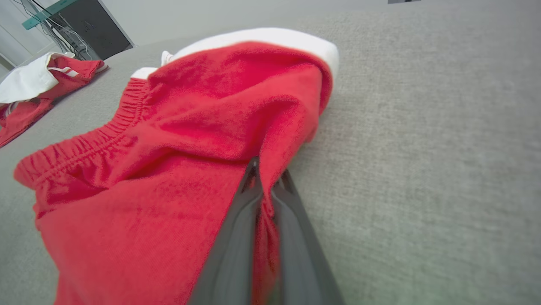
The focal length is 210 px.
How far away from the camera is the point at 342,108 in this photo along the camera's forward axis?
0.122 meters

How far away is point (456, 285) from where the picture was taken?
6.3 cm

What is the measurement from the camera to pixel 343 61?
0.153 m

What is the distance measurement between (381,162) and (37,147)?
0.345 meters

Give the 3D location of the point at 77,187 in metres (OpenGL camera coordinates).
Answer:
(-0.123, -0.023, -0.129)

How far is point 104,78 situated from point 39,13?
5.397ft

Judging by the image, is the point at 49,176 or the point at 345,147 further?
the point at 49,176

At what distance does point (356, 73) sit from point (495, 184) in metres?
0.095

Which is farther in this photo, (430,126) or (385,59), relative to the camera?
(385,59)

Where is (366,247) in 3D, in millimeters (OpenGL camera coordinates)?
(35, -35, -77)

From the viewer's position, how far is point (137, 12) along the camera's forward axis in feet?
2.399

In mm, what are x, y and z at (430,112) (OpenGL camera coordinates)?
(81, 20, -104)

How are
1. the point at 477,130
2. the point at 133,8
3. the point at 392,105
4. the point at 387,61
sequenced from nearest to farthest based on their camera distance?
the point at 477,130 < the point at 392,105 < the point at 387,61 < the point at 133,8

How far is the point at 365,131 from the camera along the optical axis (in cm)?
10.8

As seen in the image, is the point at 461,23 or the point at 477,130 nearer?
the point at 477,130

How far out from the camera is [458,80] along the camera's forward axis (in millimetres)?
112

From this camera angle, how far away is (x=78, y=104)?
0.274 m

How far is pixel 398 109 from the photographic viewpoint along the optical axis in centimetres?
11.1

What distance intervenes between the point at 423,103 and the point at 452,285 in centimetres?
8.5

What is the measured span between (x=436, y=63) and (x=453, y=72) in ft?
0.044

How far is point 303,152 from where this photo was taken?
0.363 feet

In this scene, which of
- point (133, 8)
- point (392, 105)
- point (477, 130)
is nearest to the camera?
point (477, 130)

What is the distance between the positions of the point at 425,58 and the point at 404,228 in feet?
0.377
